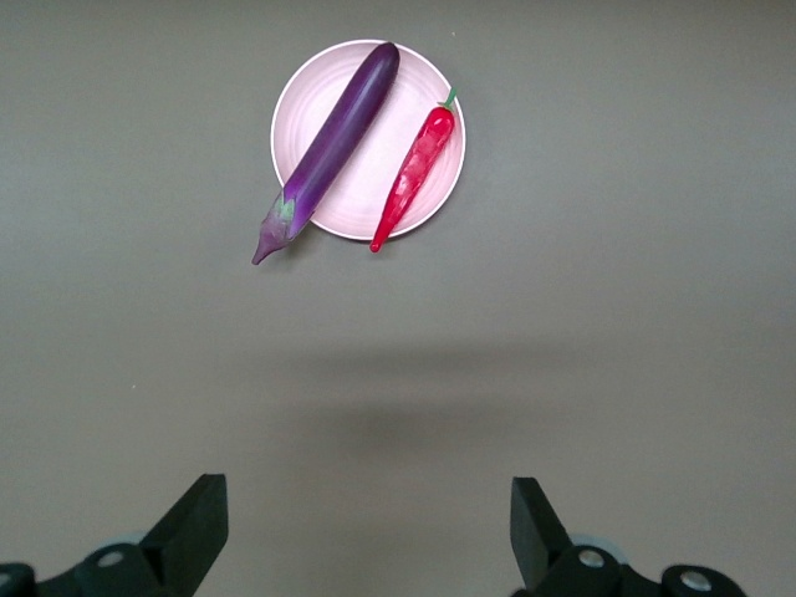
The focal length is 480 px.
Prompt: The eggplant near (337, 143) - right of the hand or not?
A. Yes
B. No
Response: B. No

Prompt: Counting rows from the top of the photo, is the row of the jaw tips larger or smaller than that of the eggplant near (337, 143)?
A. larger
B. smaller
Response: A. larger

